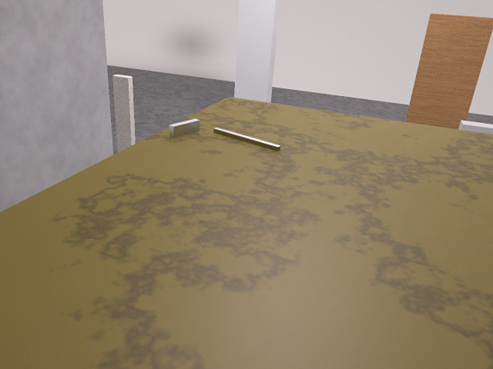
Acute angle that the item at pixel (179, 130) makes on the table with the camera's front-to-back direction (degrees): 36°
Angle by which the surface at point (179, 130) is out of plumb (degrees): 1°
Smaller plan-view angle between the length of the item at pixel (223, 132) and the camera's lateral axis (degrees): 36°
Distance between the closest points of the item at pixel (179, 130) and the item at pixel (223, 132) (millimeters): 26 mm
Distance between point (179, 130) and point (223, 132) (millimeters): 78 mm
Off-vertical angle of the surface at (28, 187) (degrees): 0°
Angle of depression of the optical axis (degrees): 24°
